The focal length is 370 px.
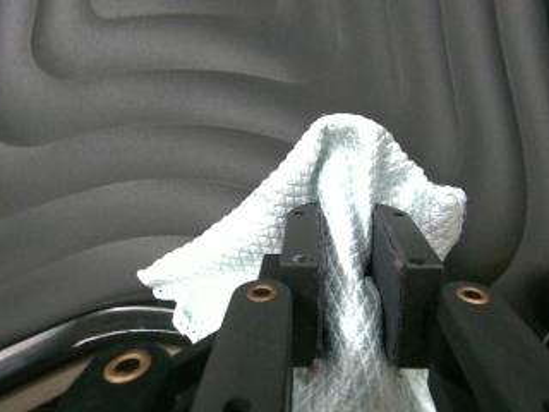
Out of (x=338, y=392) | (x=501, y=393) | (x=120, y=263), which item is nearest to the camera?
(x=501, y=393)

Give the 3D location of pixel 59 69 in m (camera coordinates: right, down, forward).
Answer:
(-0.105, -0.067, 0.192)

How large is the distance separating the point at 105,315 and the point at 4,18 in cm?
16.3

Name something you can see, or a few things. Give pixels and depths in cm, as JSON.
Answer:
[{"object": "white cloth", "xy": [349, 184], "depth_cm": 10.0}]

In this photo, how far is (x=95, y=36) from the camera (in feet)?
0.65

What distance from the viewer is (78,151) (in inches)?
7.09

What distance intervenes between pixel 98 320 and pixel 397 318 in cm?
10.6

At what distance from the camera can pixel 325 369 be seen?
0.259ft

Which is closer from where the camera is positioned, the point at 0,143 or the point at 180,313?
the point at 180,313

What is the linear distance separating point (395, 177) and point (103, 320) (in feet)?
0.35

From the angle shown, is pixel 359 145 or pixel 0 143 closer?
pixel 359 145

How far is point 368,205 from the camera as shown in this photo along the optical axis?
95 mm

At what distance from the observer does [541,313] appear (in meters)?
0.17

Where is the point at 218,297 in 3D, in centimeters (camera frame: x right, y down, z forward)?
(-1.6, 2.7, 11.2)

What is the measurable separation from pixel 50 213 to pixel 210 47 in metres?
0.11

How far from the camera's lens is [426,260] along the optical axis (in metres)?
0.07

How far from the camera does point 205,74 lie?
7.59 inches

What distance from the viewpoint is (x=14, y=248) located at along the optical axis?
0.17 meters
